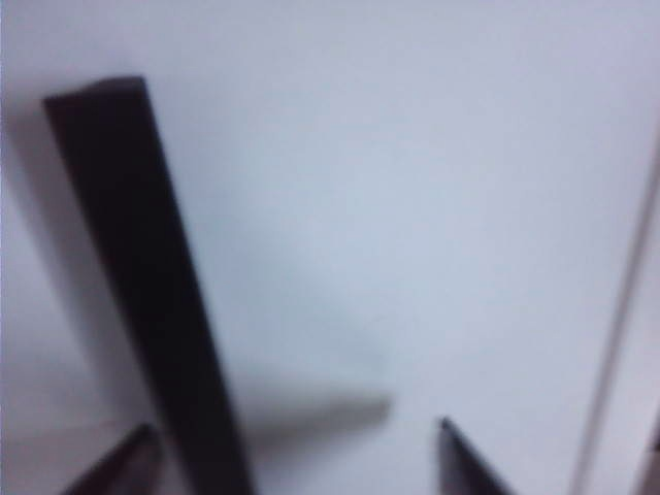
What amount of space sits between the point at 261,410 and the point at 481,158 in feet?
0.228

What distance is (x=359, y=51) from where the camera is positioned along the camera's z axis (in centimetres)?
7.3

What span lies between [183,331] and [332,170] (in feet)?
0.122

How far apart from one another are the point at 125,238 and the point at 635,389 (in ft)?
0.423

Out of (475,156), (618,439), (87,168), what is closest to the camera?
(87,168)

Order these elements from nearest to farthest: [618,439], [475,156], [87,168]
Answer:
1. [87,168]
2. [475,156]
3. [618,439]

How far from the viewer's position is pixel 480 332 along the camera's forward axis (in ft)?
0.344

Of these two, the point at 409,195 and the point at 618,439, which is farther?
the point at 618,439

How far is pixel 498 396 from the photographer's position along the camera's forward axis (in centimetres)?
11.6

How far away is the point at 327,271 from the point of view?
9.0 centimetres

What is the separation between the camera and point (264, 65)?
7.2 centimetres

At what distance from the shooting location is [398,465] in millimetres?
121

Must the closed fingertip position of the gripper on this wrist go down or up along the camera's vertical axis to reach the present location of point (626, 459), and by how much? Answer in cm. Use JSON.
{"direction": "down", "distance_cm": 2.4}

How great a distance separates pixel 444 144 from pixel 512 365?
59 mm

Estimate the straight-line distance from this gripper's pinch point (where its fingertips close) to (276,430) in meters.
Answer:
0.013

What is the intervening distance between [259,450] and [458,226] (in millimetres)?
67

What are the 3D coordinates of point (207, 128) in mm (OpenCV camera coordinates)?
(-21, -19, 74)

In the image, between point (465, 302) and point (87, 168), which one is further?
point (465, 302)

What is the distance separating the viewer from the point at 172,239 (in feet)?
0.231

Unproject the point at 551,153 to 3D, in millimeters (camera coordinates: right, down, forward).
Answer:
(40, -18, 88)

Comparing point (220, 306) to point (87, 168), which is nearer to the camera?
point (87, 168)

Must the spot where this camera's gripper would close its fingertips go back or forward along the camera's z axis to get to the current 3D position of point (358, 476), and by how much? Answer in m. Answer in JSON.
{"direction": "forward", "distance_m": 0.025}

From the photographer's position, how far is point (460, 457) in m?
0.083

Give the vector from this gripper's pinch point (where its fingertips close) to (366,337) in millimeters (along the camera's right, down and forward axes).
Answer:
(15, -19, 5)

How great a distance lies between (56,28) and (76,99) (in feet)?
0.047

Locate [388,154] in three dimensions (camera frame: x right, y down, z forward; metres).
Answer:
(0.009, -0.017, 0.082)

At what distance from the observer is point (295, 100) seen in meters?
0.075
